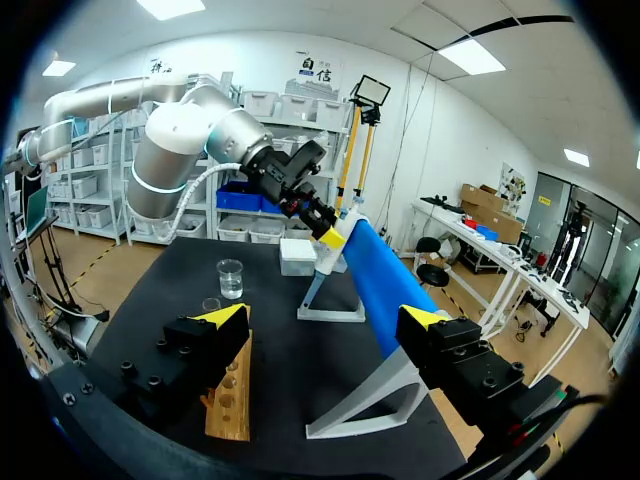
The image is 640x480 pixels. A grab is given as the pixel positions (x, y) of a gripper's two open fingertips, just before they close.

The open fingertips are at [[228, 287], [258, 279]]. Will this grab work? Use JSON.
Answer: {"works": false, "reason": "slips"}

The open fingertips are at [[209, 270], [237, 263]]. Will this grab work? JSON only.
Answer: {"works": false, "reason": "slips"}

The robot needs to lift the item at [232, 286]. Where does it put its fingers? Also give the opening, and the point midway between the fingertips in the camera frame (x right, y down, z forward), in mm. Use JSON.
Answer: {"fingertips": [[213, 276], [246, 274]], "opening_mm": 85, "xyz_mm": [-232, 105, 479]}

